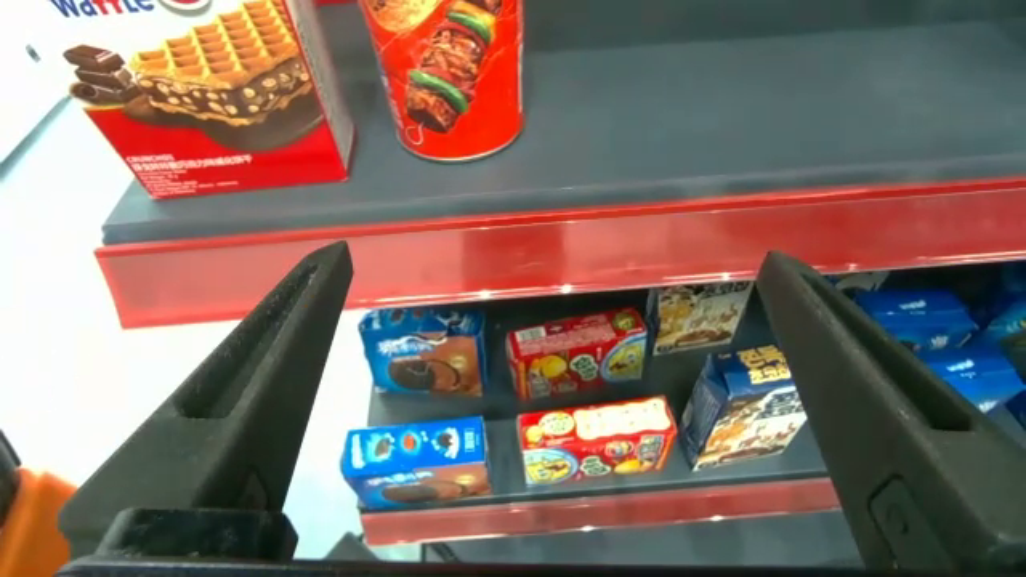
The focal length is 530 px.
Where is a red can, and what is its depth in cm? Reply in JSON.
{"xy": [446, 40], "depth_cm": 21.9}
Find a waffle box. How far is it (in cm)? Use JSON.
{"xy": [204, 87], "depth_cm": 21.2}
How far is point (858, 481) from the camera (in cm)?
9.0
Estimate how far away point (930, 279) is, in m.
0.588
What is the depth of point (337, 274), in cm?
11.7
